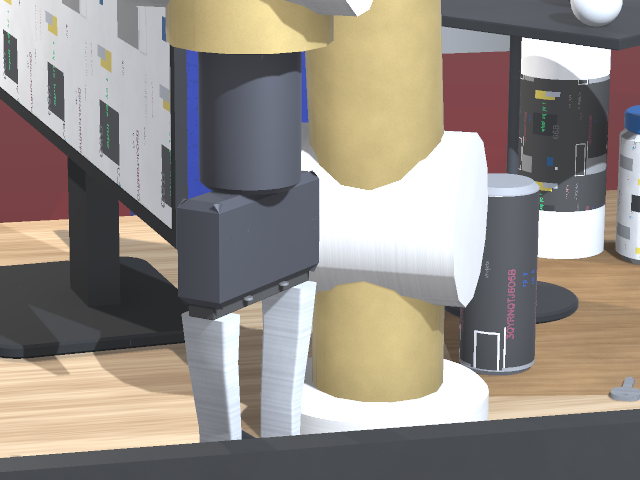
depth diff the key seen at (626, 391) - point (222, 389) (feet)	1.3
true distance the can seen at (504, 282) to the key seen at (626, 391) (feet)	0.4
camera range to point (272, 387) (feet)	4.1
camera-to-can seen at (504, 282) distance (feet)	5.3
further back: point (121, 361) or point (534, 128)	point (534, 128)
3D distance between point (272, 387) and point (457, 335) (feet)	1.6
